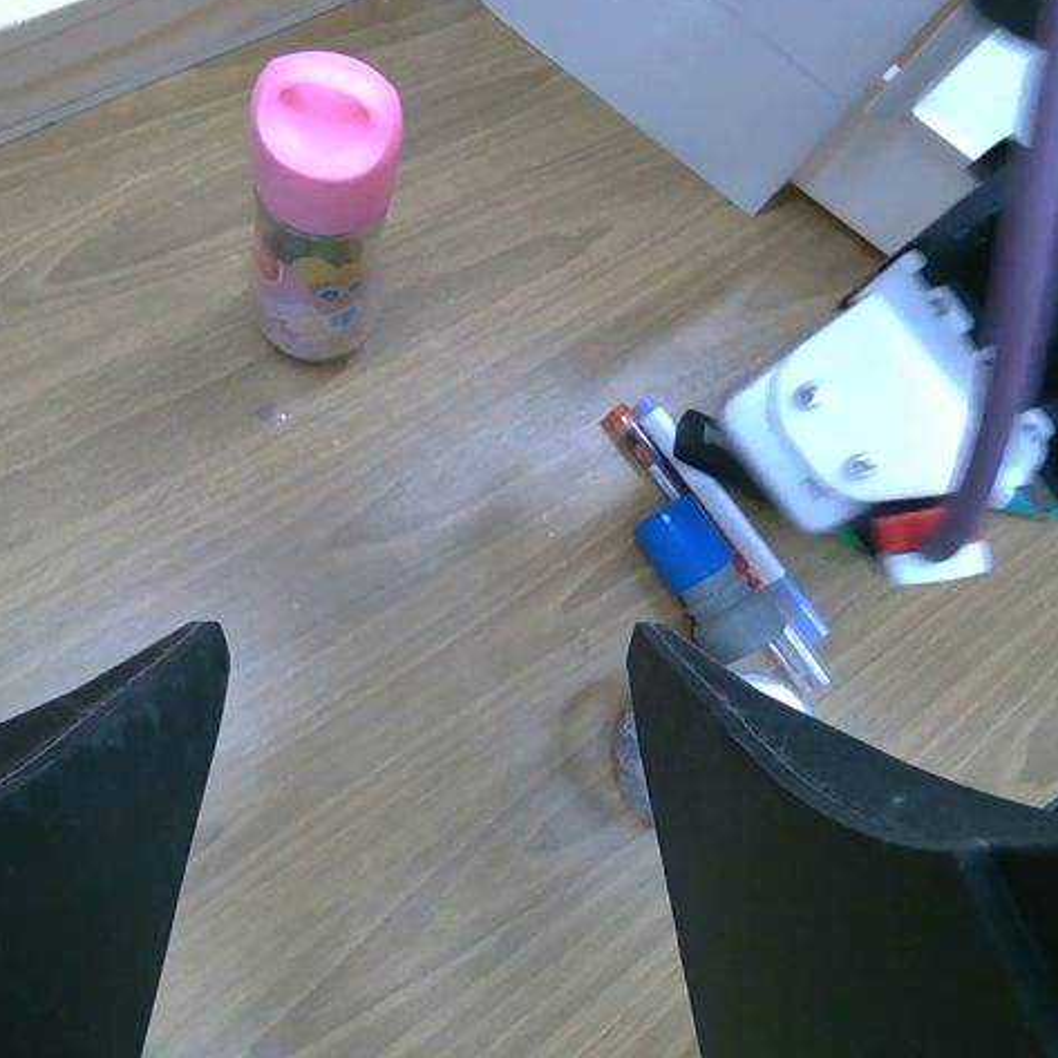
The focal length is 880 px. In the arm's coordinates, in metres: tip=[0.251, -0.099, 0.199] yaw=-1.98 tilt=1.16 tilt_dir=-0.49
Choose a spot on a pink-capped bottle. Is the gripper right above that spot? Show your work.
Pink-capped bottle: at (325, 108)
Going straight down, the gripper lands at: (351, 718)
Error right in the picture ≈ -0.021 m
Error up in the picture ≈ 0.151 m
Picture right, in the arm's axes = (cos(yaw), sin(yaw)) = (cos(-1.98), sin(-1.98)) = (-0.398, -0.917)
Picture up, in the arm's axes = (-sin(yaw), cos(yaw)) = (0.917, -0.398)
Move = error right · picture right + error up · picture up = -0.021 · (-0.398, -0.917) + 0.151 · (0.917, -0.398) = (0.147, -0.041) m
Target = tip + move = (0.251, -0.099) + (0.147, -0.041) = (0.398, -0.140) m
Distance to move = √(0.147² + (-0.041)²) = 0.153 m
Lined up (within 0.02 m)? 0.153 ≥ 0.02, so no
